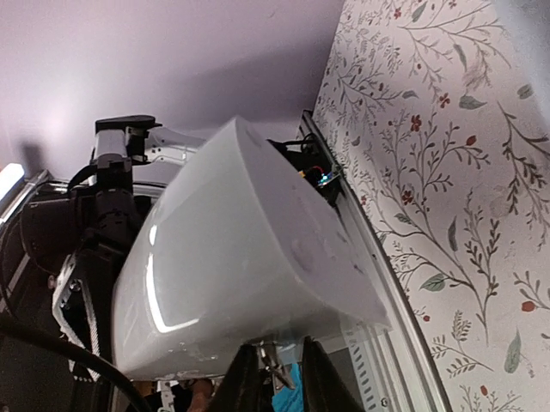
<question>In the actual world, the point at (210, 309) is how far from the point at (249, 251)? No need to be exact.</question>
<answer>approx. 2 cm</answer>
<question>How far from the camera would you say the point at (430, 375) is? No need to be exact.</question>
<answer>approx. 20 cm</answer>
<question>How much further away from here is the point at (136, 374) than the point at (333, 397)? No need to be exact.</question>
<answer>approx. 7 cm</answer>
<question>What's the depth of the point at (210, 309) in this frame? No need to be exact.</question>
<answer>approx. 8 cm</answer>
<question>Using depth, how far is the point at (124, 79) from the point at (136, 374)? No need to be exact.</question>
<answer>approx. 66 cm</answer>
